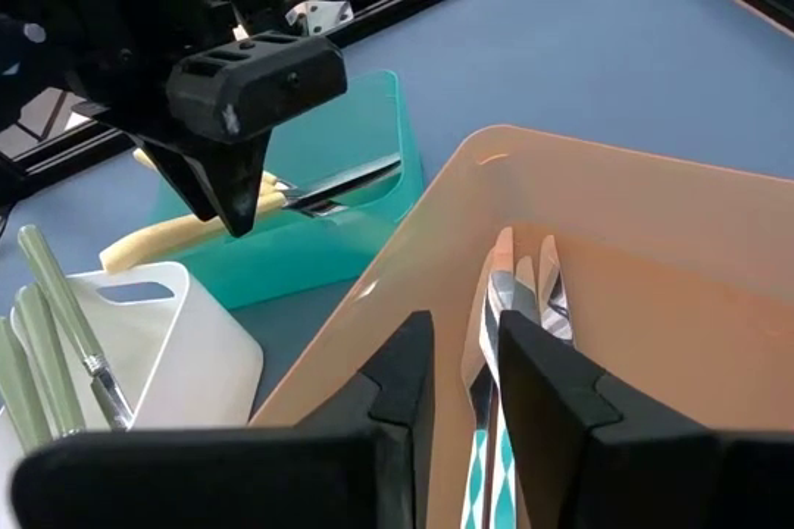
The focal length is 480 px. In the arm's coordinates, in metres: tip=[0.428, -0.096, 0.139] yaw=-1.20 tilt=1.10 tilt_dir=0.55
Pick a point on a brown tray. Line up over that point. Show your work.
Brown tray: pixel (712, 265)
Where the gripper would land: (541, 495)
Gap right in the image ≈ 0.101 m
Gap up in the image ≈ 0.095 m
Image right, in the arm's axes = (cos(yaw), sin(yaw)) = (cos(-1.20), sin(-1.20)) = (0.362, -0.932)
Image up, in the arm's axes = (-sin(yaw), cos(yaw)) = (0.932, 0.362)
Move = gap right × image right + gap up × image up = 0.101 × (0.362, -0.932) + 0.095 × (0.932, 0.362) = (0.125, -0.060) m
Target = tip + move = (0.428, -0.096) + (0.125, -0.060) = (0.553, -0.156) m
Distance to move = √(0.125² + (-0.060)²) = 0.139 m
Lined up before moving (within 0.02 m)? 0.139 ≥ 0.02, so no
